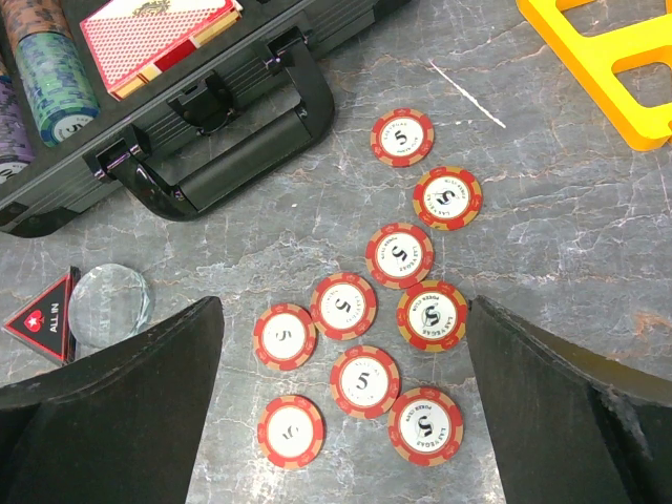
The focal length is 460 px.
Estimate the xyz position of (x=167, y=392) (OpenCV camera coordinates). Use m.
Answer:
(-0.038, 0.032, 0.103)

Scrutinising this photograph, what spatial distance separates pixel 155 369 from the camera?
9.8 cm

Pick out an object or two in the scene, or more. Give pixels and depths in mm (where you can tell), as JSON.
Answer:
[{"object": "clear disc", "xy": [109, 305]}, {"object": "chips", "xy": [363, 378], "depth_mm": 254}, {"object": "case handle", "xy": [243, 156], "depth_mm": 286}, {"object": "red-black triangle marker", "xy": [42, 315], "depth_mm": 316}]

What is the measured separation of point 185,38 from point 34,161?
12.1 centimetres

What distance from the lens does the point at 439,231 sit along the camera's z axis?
0.871 feet

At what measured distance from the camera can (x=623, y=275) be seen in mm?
235

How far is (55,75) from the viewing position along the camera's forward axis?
27.5cm

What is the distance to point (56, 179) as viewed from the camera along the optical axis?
0.279 m

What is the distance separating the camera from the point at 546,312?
0.240 m

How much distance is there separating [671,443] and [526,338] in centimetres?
4.8

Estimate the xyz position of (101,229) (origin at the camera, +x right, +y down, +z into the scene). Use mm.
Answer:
(-168, -16, 330)

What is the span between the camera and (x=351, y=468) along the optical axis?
0.246m

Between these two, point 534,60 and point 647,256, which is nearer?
point 647,256

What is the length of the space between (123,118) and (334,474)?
237mm

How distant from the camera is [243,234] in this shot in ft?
0.980

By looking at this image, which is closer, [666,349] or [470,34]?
[666,349]

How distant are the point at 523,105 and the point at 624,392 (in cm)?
23.9

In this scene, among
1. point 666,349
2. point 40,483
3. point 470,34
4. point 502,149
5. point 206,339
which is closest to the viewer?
point 40,483
